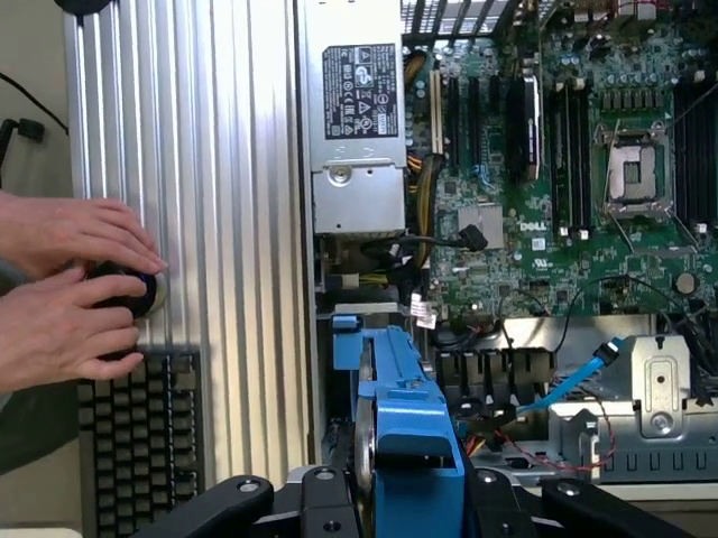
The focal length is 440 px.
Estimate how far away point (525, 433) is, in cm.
37.3
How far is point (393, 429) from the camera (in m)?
0.10
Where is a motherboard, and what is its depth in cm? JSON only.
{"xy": [574, 126], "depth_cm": 43.9}
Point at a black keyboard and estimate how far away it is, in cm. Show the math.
Pixel: (140, 419)
Edges: (80, 447), (201, 442)
Size in the image = √((201 − 80)² + (447 − 442)²) = 121 px
True size ≈ 12.4 cm
Distance = focal length × true size ÷ size in the image = 440 × 12.4 ÷ 121 = 45.1 cm
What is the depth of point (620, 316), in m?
0.46
